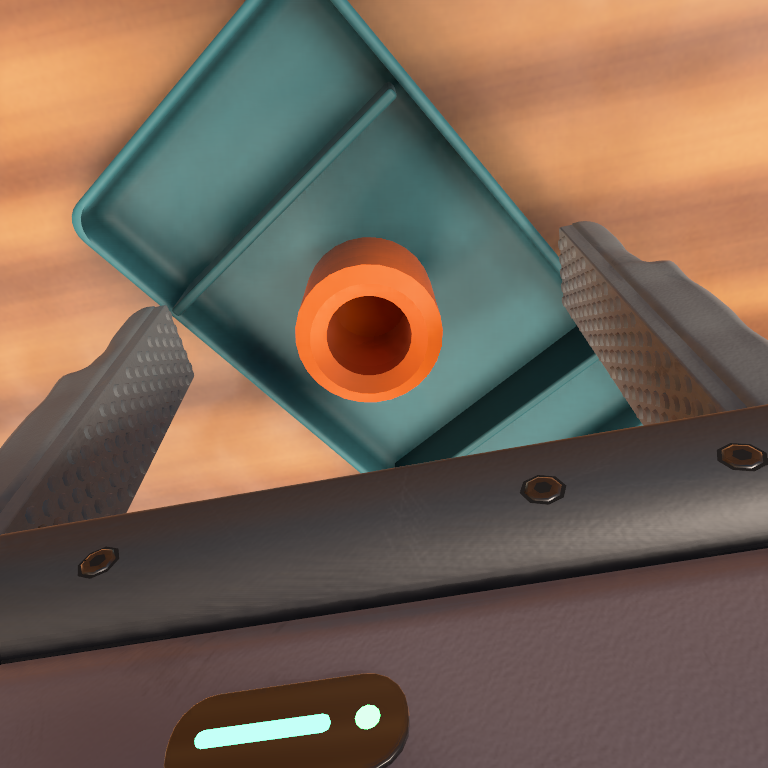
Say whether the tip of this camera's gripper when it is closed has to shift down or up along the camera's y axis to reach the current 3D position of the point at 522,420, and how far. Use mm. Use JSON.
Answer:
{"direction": "down", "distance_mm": 36}

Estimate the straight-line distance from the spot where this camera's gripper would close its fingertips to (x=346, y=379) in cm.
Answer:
2.7

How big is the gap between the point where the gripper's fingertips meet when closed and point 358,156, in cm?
4.6

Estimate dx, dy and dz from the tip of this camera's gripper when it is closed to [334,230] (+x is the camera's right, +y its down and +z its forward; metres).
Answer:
(-0.011, -0.026, 0.019)

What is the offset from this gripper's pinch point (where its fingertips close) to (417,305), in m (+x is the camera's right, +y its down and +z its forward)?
(0.013, 0.003, -0.025)

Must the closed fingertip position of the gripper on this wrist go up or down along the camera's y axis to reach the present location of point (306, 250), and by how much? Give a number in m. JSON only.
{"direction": "up", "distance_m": 0.020}

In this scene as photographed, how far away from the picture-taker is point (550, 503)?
6.7cm

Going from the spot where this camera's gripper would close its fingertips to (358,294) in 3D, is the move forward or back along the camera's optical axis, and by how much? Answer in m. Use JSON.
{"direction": "back", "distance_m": 0.024}

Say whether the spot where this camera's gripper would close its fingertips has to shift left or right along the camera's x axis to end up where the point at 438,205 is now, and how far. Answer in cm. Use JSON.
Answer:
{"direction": "right", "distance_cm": 2.2}

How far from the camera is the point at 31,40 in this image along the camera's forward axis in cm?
17.9

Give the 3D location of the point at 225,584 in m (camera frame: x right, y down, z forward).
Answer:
(-0.016, 0.021, 0.066)

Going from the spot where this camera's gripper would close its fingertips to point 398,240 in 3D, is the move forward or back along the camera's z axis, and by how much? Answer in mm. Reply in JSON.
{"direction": "forward", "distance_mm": 21}

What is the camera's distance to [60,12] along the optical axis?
0.577ft

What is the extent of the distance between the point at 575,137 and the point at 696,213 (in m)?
0.048

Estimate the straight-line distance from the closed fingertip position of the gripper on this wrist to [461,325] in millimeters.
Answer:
48

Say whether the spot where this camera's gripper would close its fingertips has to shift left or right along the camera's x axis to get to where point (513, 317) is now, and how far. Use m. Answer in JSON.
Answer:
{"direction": "right", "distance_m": 0.049}

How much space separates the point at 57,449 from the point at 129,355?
39 mm

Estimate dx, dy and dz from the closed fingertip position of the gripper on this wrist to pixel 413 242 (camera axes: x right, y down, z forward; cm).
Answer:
(1.4, -2.3, 2.2)

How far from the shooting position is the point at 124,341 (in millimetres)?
163

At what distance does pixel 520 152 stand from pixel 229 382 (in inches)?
4.97
